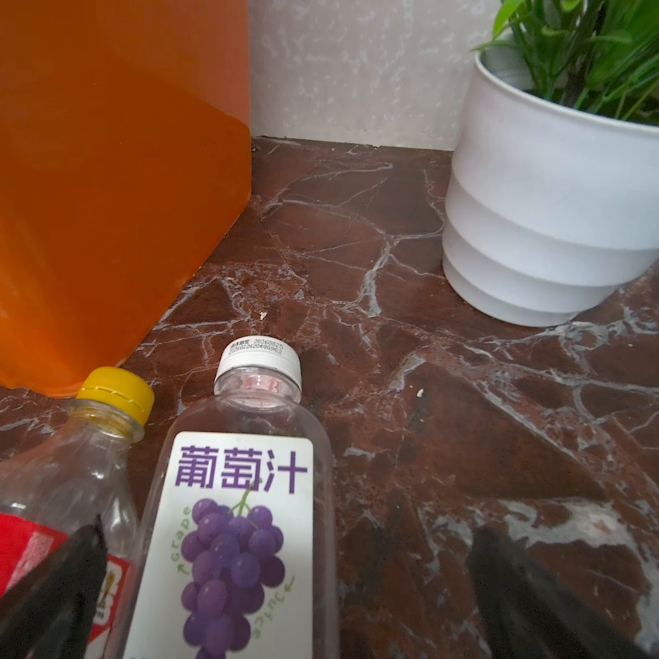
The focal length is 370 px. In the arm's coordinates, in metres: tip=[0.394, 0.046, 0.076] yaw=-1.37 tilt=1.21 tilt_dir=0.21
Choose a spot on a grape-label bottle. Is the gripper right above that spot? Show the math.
Grape-label bottle: pixel (243, 513)
Going straight down, the gripper lands at: (279, 571)
Offset right in the image ≈ -0.013 m
Offset up in the image ≈ 0.016 m
Image right, in the arm's axes = (cos(yaw), sin(yaw)) = (cos(-1.37), sin(-1.37)) = (0.199, -0.980)
Image up, in the arm's axes = (-sin(yaw), cos(yaw)) = (0.980, 0.199)
Move = offset right × image right + offset up × image up = -0.013 × (0.199, -0.980) + 0.016 × (0.980, 0.199) = (0.013, 0.016) m
Target = tip + move = (0.394, 0.046) + (0.013, 0.016) = (0.407, 0.062) m
Length of the move = √(0.013² + 0.016²) = 0.021 m
Lined up (within 0.02 m)? 0.021 ≥ 0.02, so no
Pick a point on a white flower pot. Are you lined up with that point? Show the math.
White flower pot: pixel (568, 228)
Going straight down, the gripper lands at: (279, 571)
Offset right in the image ≈ 0.130 m
Offset up in the image ≈ 0.116 m
Image right, in the arm's axes = (cos(yaw), sin(yaw)) = (cos(-1.37), sin(-1.37)) = (0.199, -0.980)
Image up, in the arm's axes = (-sin(yaw), cos(yaw)) = (0.980, 0.199)
Move = offset right × image right + offset up × image up = 0.130 × (0.199, -0.980) + 0.116 × (0.980, 0.199) = (0.140, -0.104) m
Target = tip + move = (0.394, 0.046) + (0.140, -0.104) = (0.534, -0.058) m
Length of the move = √(0.140² + (-0.104)²) = 0.174 m
Lined up (within 0.02 m)? 0.174 ≥ 0.02, so no
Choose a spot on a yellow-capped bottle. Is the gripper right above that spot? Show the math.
Yellow-capped bottle: pixel (88, 456)
Going straight down, the gripper lands at: (279, 571)
Offset right in the image ≈ -0.067 m
Offset up in the image ≈ 0.032 m
Image right, in the arm's axes = (cos(yaw), sin(yaw)) = (cos(-1.37), sin(-1.37)) = (0.199, -0.980)
Image up, in the arm's axes = (-sin(yaw), cos(yaw)) = (0.980, 0.199)
Move = offset right × image right + offset up × image up = -0.067 × (0.199, -0.980) + 0.032 × (0.980, 0.199) = (0.018, 0.072) m
Target = tip + move = (0.394, 0.046) + (0.018, 0.072) = (0.412, 0.118) m
Length of the move = √(0.018² + 0.072²) = 0.074 m
Lined up (within 0.02 m)? 0.074 ≥ 0.02, so no
